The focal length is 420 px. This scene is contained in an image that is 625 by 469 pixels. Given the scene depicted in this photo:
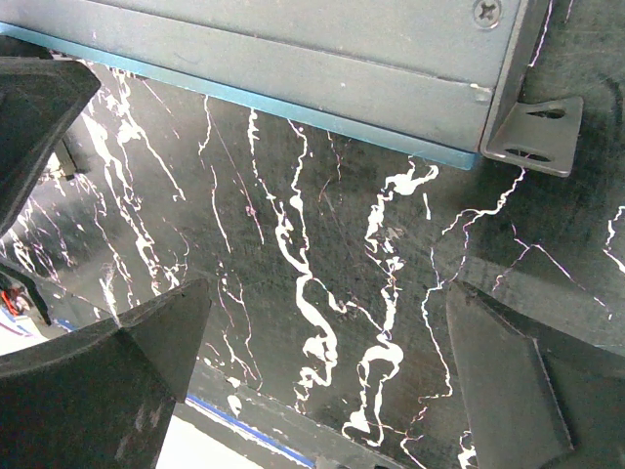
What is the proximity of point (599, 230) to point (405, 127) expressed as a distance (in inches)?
3.14

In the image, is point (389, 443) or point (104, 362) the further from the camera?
point (389, 443)

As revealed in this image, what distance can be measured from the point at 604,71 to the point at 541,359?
0.085 meters

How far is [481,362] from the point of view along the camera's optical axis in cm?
10.7

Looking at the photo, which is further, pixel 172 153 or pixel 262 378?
pixel 262 378

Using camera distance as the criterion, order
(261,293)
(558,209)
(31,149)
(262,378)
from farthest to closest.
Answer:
(262,378)
(261,293)
(31,149)
(558,209)

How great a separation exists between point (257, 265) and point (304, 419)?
0.137 meters

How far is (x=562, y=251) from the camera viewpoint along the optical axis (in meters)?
0.141

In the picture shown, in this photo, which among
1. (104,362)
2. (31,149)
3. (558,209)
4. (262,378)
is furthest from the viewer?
(262,378)

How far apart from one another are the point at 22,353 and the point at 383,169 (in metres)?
0.125

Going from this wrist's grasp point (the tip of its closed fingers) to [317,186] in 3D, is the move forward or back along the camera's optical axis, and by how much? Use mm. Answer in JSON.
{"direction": "forward", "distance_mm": 38}

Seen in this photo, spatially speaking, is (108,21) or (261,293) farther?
(261,293)

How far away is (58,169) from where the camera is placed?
0.969 ft

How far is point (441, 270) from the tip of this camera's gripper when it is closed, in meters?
0.056

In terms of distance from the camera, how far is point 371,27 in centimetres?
9.7

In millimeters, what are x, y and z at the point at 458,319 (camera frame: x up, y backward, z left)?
(-27, -130, -46)

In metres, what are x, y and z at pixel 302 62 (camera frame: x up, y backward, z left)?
(0.045, -0.111, 0.002)

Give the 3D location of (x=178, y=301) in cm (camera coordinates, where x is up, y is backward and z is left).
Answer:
(-1.9, -12.5, 3.8)

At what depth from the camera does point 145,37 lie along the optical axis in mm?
137

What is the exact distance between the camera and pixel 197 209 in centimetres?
24.5

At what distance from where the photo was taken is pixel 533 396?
0.078 metres

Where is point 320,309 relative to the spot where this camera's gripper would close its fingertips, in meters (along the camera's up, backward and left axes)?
(-0.021, -0.081, -0.001)

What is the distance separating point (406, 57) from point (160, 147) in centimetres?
17.2

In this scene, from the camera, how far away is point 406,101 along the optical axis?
3.95 inches

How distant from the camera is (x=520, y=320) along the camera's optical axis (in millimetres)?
97

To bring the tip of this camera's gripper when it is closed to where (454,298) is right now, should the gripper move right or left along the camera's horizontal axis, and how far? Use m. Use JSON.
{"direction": "right", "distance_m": 0.042}

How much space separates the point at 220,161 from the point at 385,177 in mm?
89
